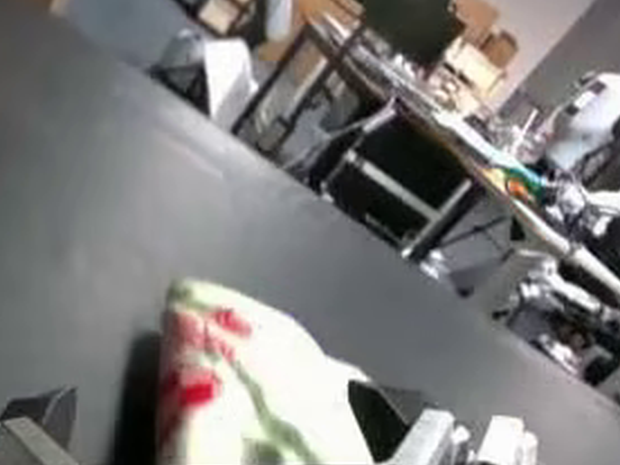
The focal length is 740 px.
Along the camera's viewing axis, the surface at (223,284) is 384 millimetres out.
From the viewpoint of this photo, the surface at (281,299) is 420 millimetres away.
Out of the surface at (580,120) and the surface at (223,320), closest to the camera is the surface at (223,320).
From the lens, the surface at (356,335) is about 454 millimetres away.
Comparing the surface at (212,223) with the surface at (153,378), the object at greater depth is the surface at (212,223).
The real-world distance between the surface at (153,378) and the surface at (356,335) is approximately 196 millimetres.
